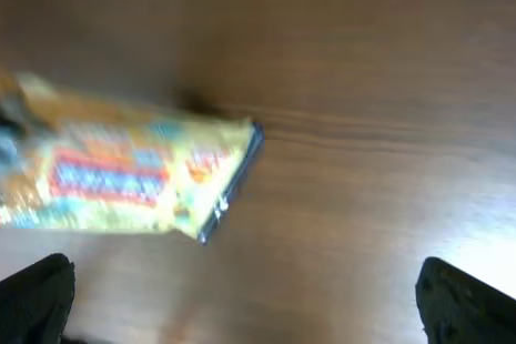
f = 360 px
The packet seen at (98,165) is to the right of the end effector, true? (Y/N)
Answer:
N
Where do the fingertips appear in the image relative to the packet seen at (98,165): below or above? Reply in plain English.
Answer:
The fingertips appear below the packet seen at (98,165) in the image.
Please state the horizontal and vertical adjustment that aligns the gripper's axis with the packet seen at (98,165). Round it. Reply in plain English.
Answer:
The in-plane displacement from the gripper axis to the packet seen at (98,165) amounts to 0.10 m to the left and 0.05 m down.
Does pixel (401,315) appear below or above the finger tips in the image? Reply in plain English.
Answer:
Pixel (401,315) appears below the finger tips in the image.
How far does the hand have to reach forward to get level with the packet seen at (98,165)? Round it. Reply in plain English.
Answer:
The along-axis distance from the fingertips to the packet seen at (98,165) works out to 0.15 m.
